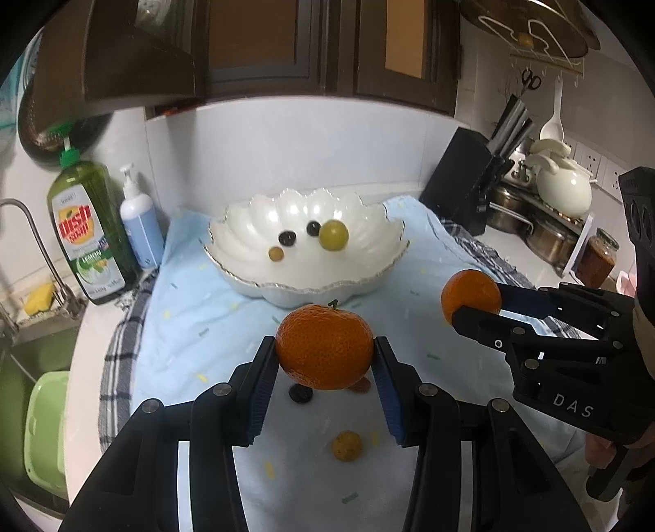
[request] What's nearer the camera in this picture, the spot at pixel x=270, y=401 or the spot at pixel x=315, y=170? Reply in plain English.
[reply] the spot at pixel x=270, y=401
[request] Between the spot at pixel x=374, y=352 and the spot at pixel x=417, y=253, what's closest to the camera? Reply in plain English.
[reply] Closer: the spot at pixel x=374, y=352
[request] Is the spot at pixel x=138, y=330 less than 100 mm from the camera? Return a boolean.
[reply] False
[request] Could you estimate how far the spot at pixel x=432, y=104 is from the camera, in millimeters? Reply in plain English.
[reply] Its depth is about 529 mm.
[request] Distance of the spot at pixel x=354, y=214 from the lens, in millimeters? Reply in plain English.
[reply] Estimated at 436 mm.
[request] How far from the spot at pixel x=315, y=170 is the spot at pixel x=374, y=352, in millimeters? Reply in plain English.
[reply] About 438 mm.
